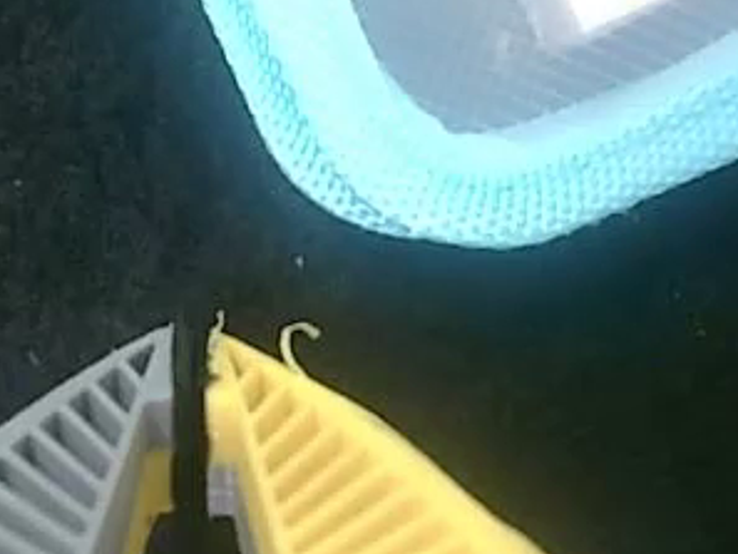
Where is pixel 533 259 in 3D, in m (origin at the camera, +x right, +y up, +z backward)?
(0.020, 0.002, -0.141)

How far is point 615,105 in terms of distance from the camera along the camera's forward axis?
127 mm

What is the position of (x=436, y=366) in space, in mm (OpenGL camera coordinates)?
(8, -11, -140)

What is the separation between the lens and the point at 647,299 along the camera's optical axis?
142mm

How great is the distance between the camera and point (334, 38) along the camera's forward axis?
4.51 inches

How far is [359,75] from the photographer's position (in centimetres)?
11.5

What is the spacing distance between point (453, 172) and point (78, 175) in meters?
0.047

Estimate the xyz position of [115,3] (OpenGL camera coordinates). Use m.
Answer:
(-0.031, 0.034, -0.136)

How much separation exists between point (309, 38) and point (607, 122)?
3.5 cm

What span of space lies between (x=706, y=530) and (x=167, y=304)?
0.071m

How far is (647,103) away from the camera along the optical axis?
0.412 feet

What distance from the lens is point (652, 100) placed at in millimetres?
126

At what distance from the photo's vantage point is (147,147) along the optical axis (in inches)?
5.36

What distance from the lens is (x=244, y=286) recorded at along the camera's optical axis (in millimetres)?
137

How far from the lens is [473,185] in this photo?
0.119 meters

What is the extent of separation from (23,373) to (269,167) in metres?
0.039

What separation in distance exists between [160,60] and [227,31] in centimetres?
1.7

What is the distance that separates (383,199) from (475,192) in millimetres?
10
